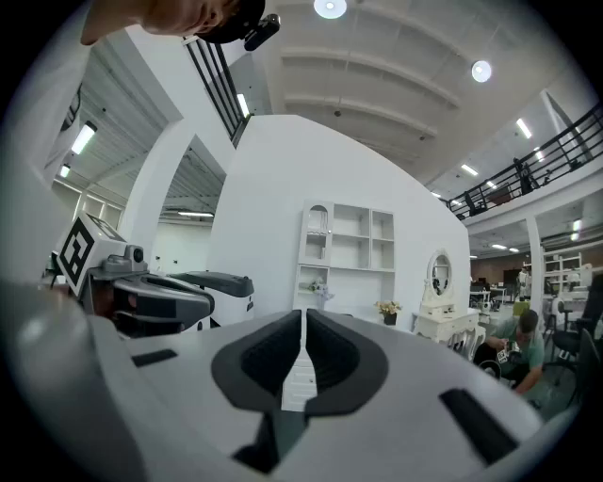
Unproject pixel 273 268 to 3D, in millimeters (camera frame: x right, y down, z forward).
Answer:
(-349, 310, 1546)

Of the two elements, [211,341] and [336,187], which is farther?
[336,187]

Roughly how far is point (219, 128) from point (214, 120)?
134 mm

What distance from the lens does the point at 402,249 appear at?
161.7 cm

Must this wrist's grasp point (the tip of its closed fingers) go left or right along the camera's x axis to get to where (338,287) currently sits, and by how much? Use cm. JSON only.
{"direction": "right", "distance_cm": 38.1}

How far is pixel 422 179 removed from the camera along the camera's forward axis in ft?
13.874

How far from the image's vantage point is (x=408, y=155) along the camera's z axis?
14.670ft

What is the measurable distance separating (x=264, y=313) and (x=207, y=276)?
762 mm

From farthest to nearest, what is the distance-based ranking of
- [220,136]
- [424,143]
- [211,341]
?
[424,143] → [220,136] → [211,341]

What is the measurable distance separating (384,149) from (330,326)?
6438 millimetres

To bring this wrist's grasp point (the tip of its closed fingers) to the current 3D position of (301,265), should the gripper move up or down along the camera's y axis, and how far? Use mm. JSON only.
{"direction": "down", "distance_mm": 180}

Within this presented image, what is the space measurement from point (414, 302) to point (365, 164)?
2.020 meters

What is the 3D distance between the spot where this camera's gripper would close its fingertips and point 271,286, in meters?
1.521

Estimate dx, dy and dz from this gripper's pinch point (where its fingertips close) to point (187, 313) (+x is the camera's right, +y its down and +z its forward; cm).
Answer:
(-10.8, 1.9, 0.1)

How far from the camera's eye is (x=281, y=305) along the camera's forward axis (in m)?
1.478

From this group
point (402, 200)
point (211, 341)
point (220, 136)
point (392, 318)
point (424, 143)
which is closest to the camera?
point (211, 341)

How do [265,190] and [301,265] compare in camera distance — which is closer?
[301,265]

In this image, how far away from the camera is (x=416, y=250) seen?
1.619 metres

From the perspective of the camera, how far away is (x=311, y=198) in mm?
1698

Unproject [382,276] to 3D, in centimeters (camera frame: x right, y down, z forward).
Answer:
(91.5, 41.6, 152.9)

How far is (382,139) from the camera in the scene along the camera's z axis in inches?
167.10

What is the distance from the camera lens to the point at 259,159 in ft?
5.896

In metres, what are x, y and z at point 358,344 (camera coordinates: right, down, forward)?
(0.026, 0.050, 0.057)

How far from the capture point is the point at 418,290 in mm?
1532

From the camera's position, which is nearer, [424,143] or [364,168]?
[364,168]

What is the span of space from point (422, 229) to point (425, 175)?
447.9cm

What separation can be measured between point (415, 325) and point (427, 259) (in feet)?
2.934
